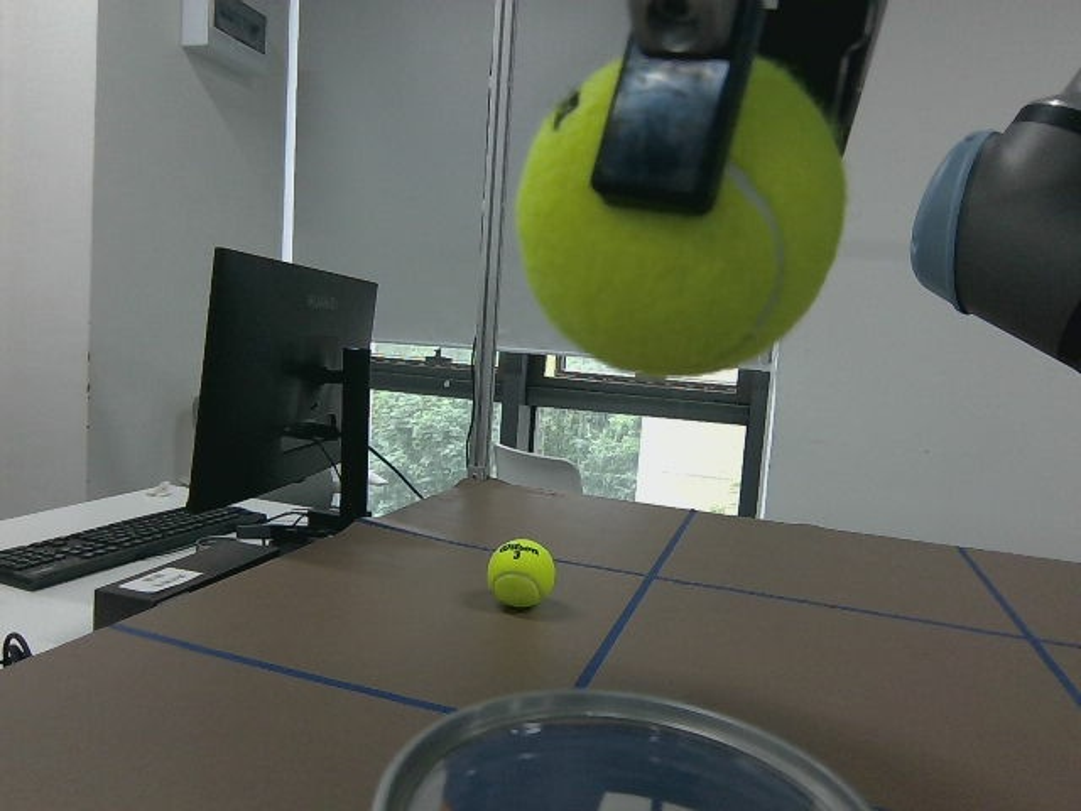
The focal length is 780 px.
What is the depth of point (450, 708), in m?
0.57
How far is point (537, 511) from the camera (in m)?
1.21
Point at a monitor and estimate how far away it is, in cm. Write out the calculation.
Position in the image: (282, 409)
Endpoints: (278, 488), (302, 266)
Apparent size = sqrt((302 - 278)**2 + (488 - 266)**2) = 223 px
Physical size ~ 31.4 cm
Depth = focal length * physical size / apparent size = 780 * 31.4 / 223 = 109.8 cm
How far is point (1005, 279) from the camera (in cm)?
34.6
